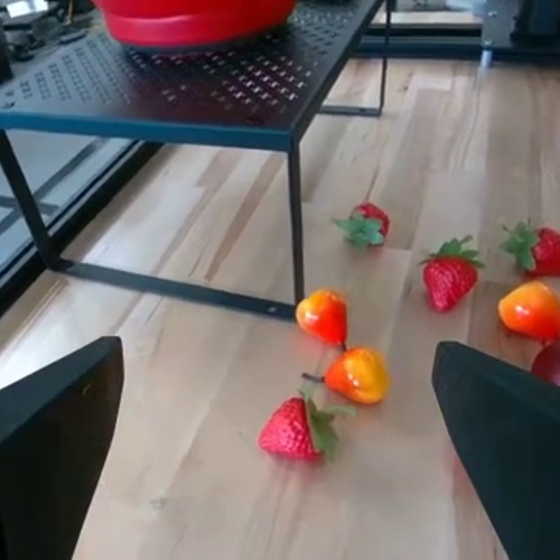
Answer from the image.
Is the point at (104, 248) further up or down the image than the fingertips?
Up.
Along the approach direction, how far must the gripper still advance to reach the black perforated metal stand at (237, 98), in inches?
Approx. 8.2 inches.
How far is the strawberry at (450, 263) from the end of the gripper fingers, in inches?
Approx. 9.8 inches.
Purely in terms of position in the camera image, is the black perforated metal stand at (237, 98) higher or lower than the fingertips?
Higher.
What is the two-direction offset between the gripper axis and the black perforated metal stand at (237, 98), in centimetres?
Left: 1.1 centimetres, up: 5.7 centimetres.
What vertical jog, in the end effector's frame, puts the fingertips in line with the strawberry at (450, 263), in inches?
Down: 1.7 inches.
